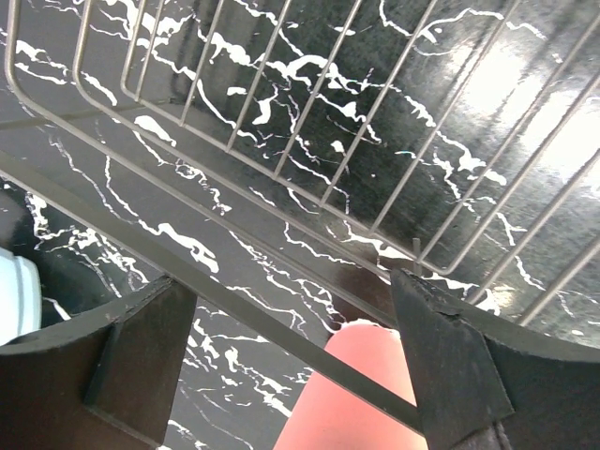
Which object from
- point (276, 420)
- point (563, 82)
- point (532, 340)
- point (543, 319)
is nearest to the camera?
point (532, 340)

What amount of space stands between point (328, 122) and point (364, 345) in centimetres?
13.4

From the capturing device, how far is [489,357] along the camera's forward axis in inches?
2.97

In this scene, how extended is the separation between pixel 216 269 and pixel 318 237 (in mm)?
81

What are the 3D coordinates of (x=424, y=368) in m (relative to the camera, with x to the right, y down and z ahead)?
(0.038, 0.044, 0.114)

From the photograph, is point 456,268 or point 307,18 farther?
point 456,268

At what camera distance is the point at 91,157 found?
0.837ft

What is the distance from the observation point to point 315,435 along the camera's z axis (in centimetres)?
15.9

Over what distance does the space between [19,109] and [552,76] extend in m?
0.331

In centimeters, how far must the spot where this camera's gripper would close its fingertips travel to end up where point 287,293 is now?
10.6

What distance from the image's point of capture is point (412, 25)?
0.180m

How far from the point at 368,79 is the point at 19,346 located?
0.606 ft

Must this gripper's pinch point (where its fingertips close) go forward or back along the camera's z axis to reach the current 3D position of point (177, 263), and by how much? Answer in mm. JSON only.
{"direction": "back", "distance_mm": 20}

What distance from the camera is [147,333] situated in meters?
0.100

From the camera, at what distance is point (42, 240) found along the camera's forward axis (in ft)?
0.968

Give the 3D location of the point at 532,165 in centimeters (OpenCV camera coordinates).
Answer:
(11.8, -3.2, 18.5)

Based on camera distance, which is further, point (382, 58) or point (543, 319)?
point (543, 319)

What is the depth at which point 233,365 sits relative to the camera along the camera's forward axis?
0.941 ft

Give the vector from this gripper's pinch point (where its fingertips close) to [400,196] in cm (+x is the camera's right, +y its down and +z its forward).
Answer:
(5.9, -3.8, 6.1)

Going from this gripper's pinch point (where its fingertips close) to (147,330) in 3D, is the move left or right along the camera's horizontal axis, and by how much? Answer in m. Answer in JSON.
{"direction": "left", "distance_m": 0.040}

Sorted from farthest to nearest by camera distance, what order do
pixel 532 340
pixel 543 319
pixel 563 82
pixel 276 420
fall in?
pixel 276 420 → pixel 543 319 → pixel 563 82 → pixel 532 340

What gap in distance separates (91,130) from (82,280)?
4.97 inches

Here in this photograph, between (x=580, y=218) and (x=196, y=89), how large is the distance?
22.7cm

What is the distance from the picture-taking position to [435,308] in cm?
10.4

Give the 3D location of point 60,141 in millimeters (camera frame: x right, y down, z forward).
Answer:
(-171, -62, 257)

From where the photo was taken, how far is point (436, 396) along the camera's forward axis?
0.339 ft

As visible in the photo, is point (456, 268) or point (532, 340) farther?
point (456, 268)
